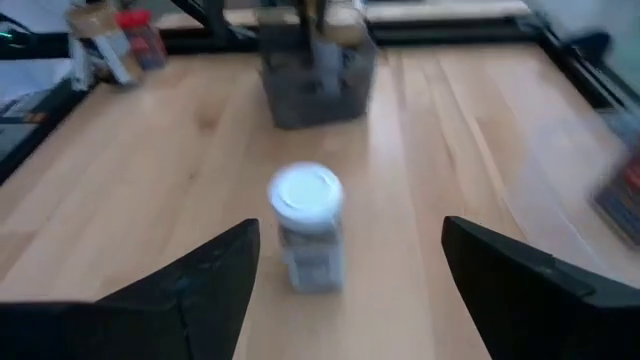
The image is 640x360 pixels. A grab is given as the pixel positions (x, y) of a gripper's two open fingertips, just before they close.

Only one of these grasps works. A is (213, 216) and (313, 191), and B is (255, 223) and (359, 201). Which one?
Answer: B

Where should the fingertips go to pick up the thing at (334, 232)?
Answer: [[261, 225], [356, 209]]

